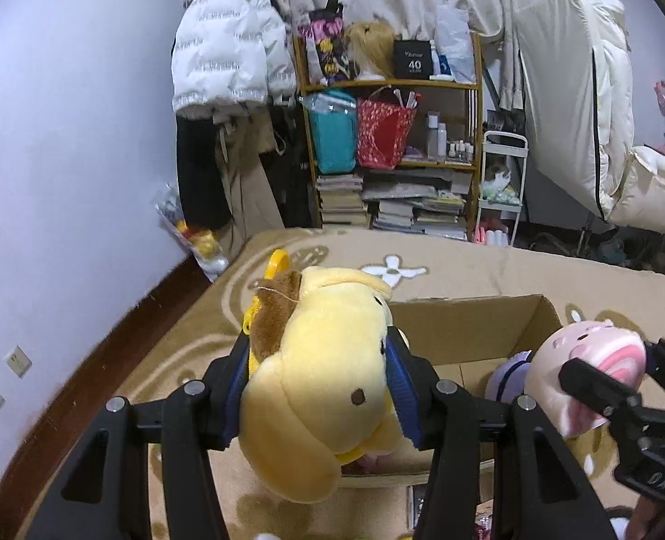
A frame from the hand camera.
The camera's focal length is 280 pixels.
Find the distance between the spot at (x=427, y=210) and the camera. 115.2 centimeters
Estimate the true distance between the spot at (x=442, y=286) and the yellow dog plush seen at (x=324, y=374). 38.0 centimeters
the yellow dog plush seen at (x=324, y=374) or the shelf seen at (x=437, y=164) nearer to camera the yellow dog plush
Pick the farther one: the spot at (x=138, y=143) or the spot at (x=300, y=225). the spot at (x=300, y=225)
Which is nearer to the camera, would you say: the spot at (x=319, y=410) or the spot at (x=324, y=178)? the spot at (x=319, y=410)
